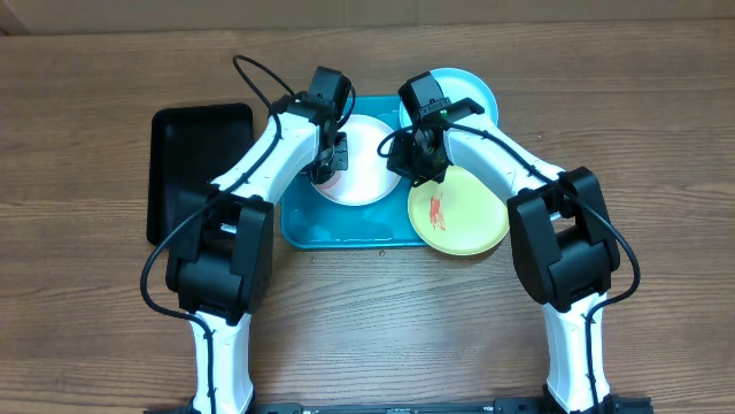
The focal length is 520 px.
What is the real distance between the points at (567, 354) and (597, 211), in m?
0.184
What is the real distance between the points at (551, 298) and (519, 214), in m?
0.099
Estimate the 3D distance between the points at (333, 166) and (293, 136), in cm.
23.8
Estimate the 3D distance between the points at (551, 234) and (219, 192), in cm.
33.6
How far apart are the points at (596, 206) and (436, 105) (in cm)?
30.4
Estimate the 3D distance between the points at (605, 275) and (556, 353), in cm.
13.7
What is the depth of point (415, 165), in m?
0.852
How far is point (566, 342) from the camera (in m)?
0.600
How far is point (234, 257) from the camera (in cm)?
51.1
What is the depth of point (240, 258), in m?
0.511
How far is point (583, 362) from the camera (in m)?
0.620
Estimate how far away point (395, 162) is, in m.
0.863
